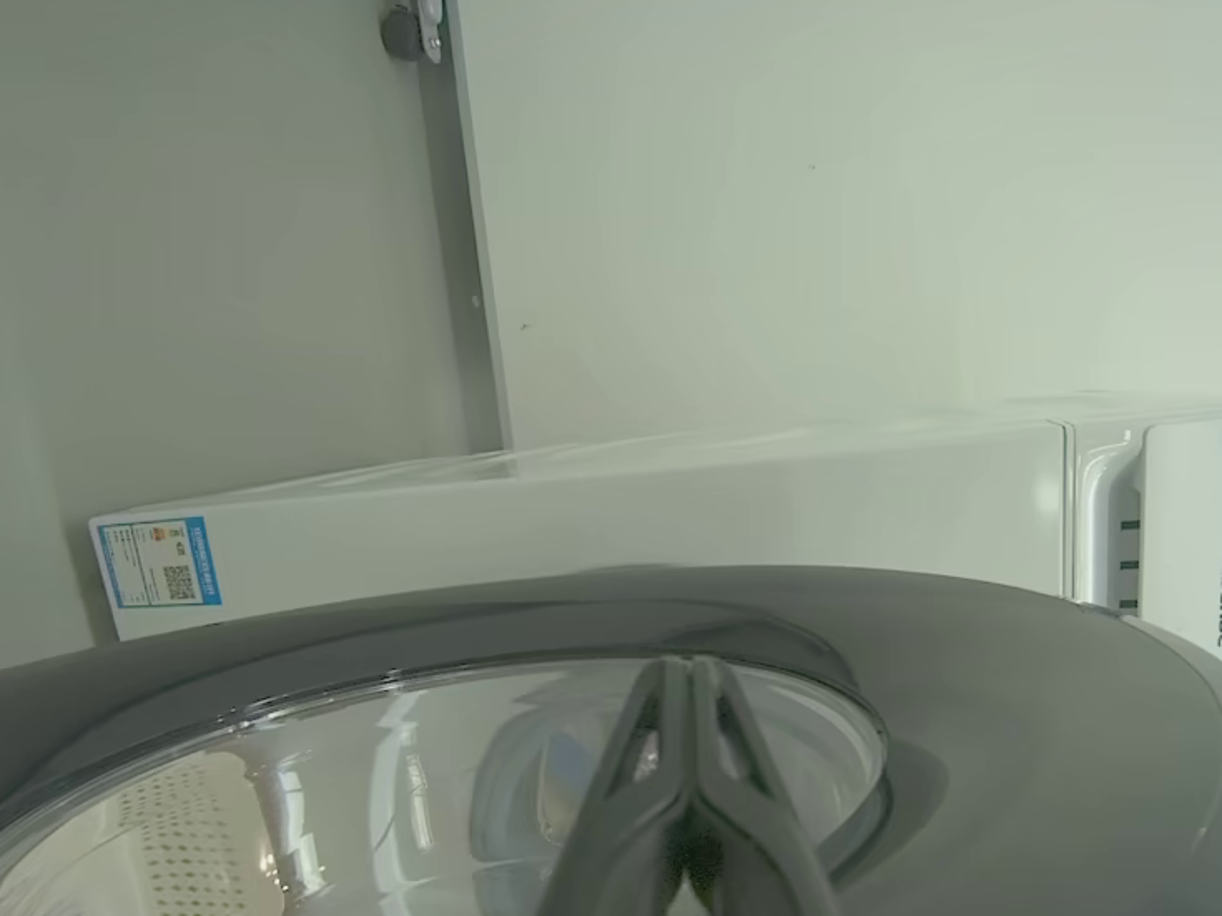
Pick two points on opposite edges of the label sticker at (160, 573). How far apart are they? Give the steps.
Actual size ≈ 6.3 cm
Opposite edges: (156, 522), (164, 606)
Apparent size = sqrt((164 - 156)^2 + (606 - 522)^2) = 84 px
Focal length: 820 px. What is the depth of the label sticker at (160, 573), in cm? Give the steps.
Distance = focal length * actual size / apparent size = 820 * 6.3 / 84 = 61.5 cm
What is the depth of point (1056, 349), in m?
0.93
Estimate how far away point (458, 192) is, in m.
1.10
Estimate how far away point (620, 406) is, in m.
1.09
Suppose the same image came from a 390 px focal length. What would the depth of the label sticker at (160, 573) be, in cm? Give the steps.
Distance = focal length * actual size / apparent size = 390 * 6.3 / 84 = 29.2 cm
